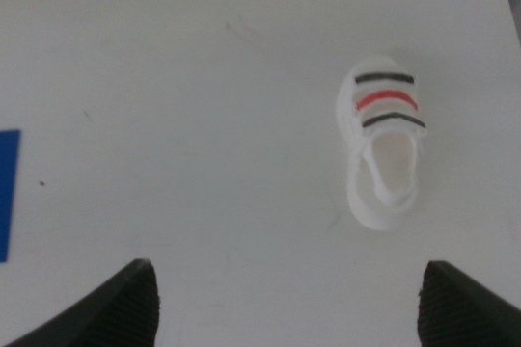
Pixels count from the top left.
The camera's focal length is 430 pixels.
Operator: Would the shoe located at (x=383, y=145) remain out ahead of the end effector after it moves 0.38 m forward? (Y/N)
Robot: N
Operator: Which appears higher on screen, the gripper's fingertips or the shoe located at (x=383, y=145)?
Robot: the shoe located at (x=383, y=145)
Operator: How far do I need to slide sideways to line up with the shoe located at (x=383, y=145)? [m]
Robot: 0.066 to the right
